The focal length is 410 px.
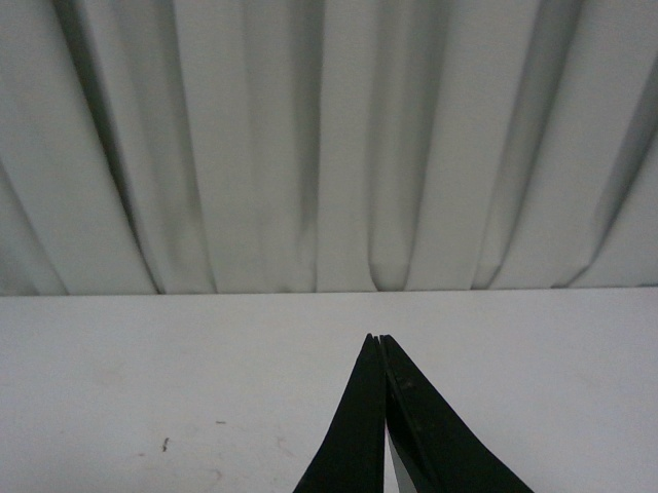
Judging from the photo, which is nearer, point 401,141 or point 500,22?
point 500,22

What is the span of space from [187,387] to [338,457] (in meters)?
0.45

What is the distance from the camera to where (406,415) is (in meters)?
0.07

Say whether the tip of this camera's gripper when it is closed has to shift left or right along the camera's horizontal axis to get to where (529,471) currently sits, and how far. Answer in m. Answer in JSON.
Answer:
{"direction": "right", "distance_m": 0.179}

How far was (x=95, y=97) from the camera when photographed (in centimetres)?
46.3

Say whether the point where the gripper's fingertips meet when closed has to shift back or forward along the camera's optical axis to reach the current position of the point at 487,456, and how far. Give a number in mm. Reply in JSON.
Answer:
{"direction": "back", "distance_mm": 39}

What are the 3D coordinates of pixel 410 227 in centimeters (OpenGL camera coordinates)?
(10.5, 3.1, -53.2)

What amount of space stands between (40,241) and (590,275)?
0.77m

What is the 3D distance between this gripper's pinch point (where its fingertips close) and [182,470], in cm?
36.5

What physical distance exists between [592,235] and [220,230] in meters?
0.49

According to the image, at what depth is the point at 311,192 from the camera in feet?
1.63

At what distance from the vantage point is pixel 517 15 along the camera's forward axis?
1.196 feet

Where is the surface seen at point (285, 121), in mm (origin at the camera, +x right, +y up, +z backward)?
(-47, 139, -439)

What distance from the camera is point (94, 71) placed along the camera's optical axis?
441mm

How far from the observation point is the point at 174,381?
0.47m

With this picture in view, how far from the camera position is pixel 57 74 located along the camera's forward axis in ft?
1.36

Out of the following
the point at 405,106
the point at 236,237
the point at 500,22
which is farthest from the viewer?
the point at 236,237

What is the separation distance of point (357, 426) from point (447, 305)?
0.55 meters

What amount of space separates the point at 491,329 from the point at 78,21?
1.946 feet

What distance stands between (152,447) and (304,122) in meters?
0.37

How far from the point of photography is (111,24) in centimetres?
38.6

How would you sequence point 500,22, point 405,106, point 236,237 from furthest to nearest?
point 236,237, point 405,106, point 500,22

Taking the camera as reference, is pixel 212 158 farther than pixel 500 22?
Yes

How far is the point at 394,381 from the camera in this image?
0.08 metres

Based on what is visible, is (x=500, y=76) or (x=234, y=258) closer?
(x=500, y=76)

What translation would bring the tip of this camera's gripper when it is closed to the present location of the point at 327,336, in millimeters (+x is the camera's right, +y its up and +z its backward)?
(-10, -89, -437)

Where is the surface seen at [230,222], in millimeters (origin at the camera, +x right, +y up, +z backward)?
(-123, 36, -512)
